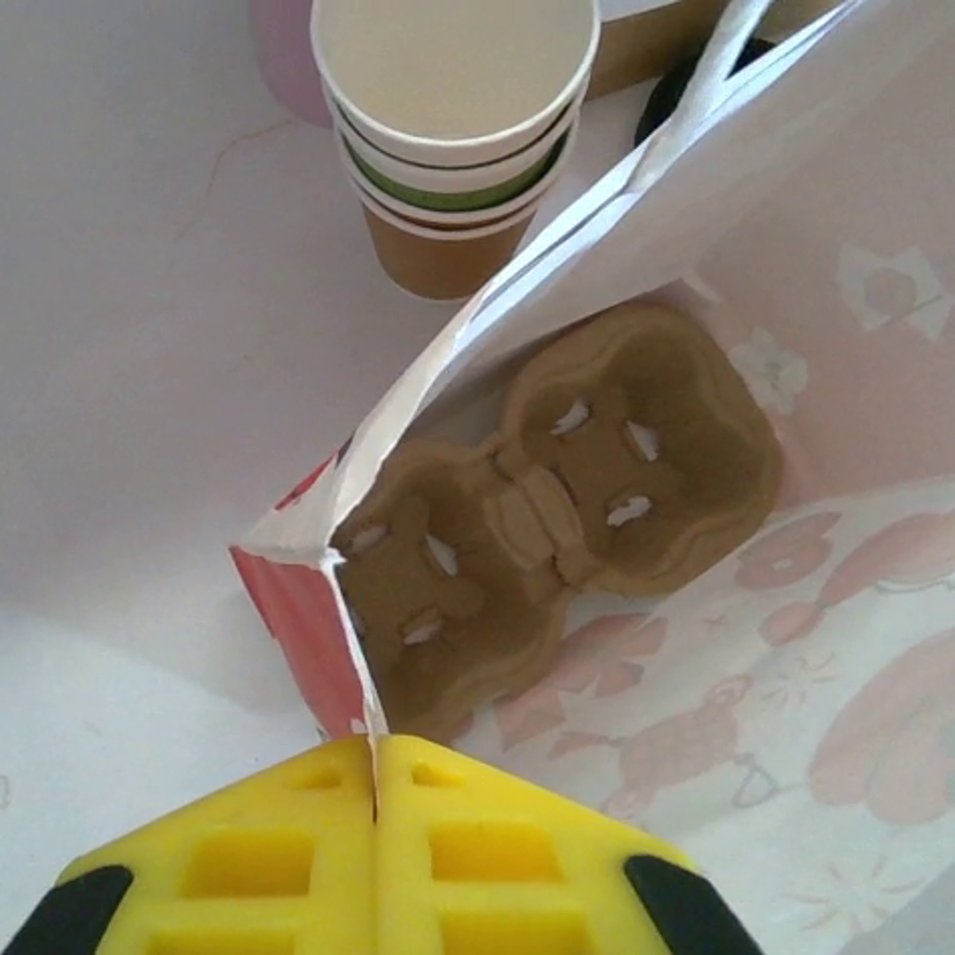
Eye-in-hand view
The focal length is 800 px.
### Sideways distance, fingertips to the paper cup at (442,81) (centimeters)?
Close to 2.0 centimeters right.

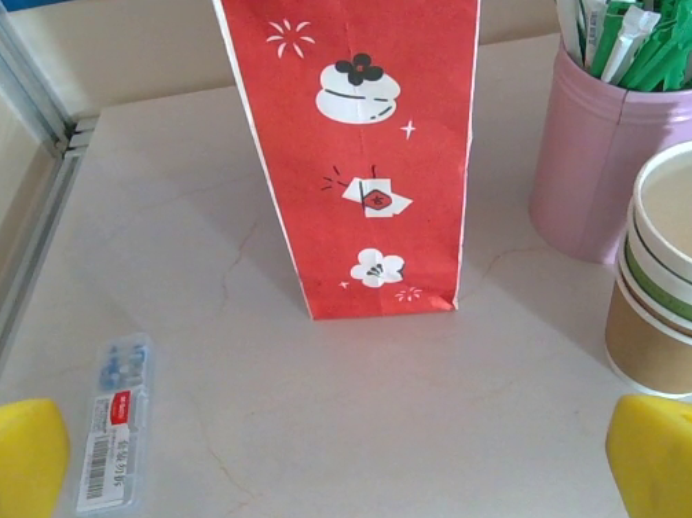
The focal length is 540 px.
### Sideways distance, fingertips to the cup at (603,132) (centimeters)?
Close to 16.2 centimeters right.

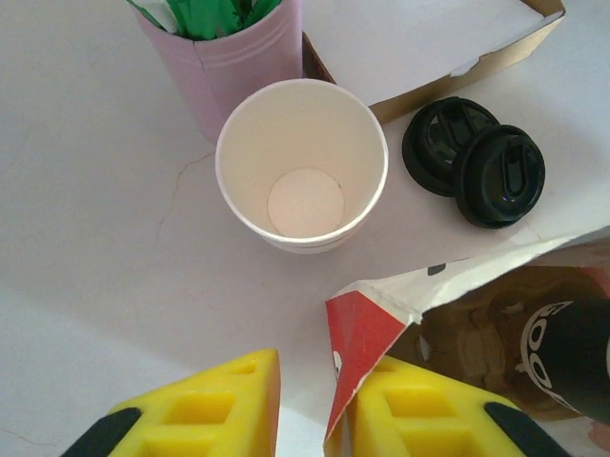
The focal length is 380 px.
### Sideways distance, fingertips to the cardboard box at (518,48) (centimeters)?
Close to 18.7 centimeters right.

